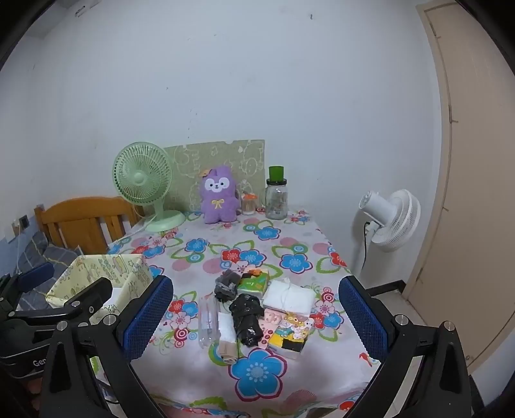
Operator: If the white floor fan gets towed away from the middle of the image, which side goes first, left or right?
Robot: right
Operator: Would recording the width of the crumpled black bag at (247, 318) in place of the width of the purple plush toy underestimate or overestimate the true width of the purple plush toy?
Robot: underestimate
Operator: Does the cartoon tissue pack at (292, 332) sit sideways between the white floor fan and the image's left edge?
Robot: yes
Operator: Assuming they are the same real size, which would fill more of this camera's frame, the cartoon tissue pack at (292, 332) or the purple plush toy?
Robot: the cartoon tissue pack
Operator: If the arm's fingers were set just wide enough for the crumpled black bag at (247, 318), would they be too wide for the purple plush toy?
Robot: no
